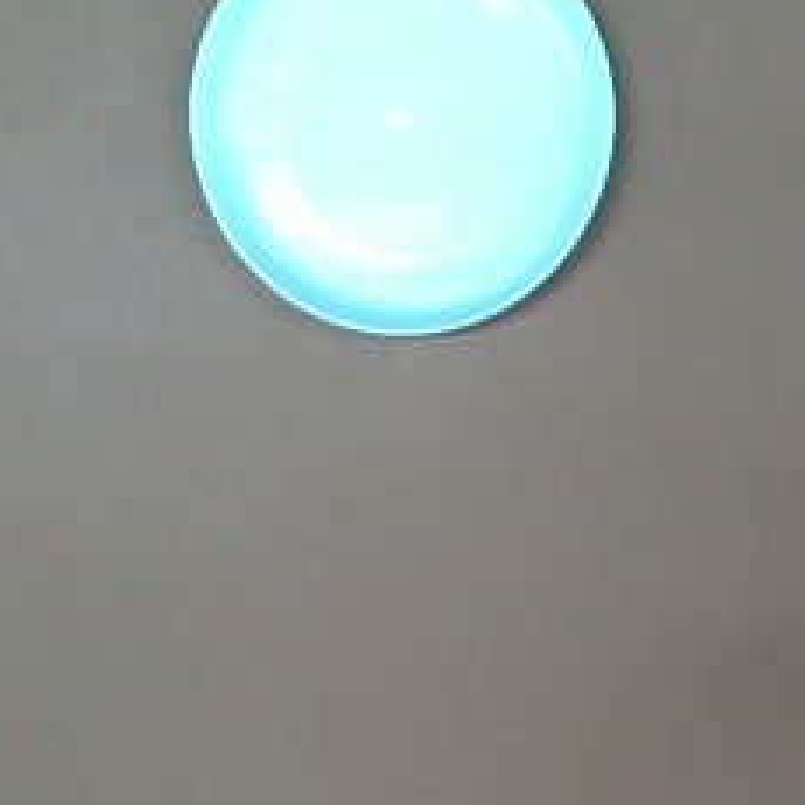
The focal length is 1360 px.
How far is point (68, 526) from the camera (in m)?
0.64
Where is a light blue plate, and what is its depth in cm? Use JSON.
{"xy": [400, 103], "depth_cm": 60.1}
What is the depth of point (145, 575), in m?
0.64
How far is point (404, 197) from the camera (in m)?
0.61
